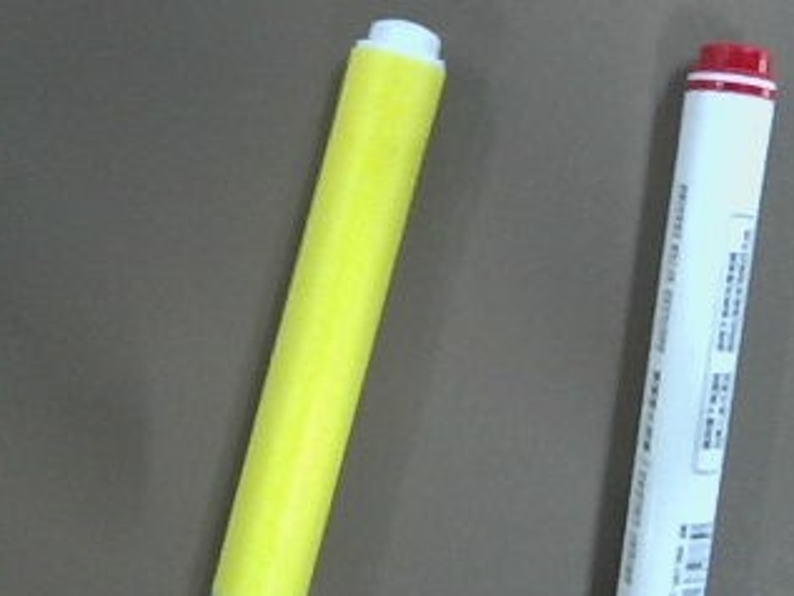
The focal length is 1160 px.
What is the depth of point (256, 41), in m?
0.20
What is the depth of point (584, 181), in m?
0.21
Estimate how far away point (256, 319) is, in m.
0.20
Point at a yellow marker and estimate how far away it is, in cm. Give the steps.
Location: (394, 68)
Endpoints: (259, 404), (348, 427)
Span in pixels = sqrt((348 - 259)^2 + (427 - 404)^2) = 92 px
Real span ≈ 1.5 cm
Depth = focal length * real span / span in pixels = 1160 * 1.5 / 92 = 18.9 cm
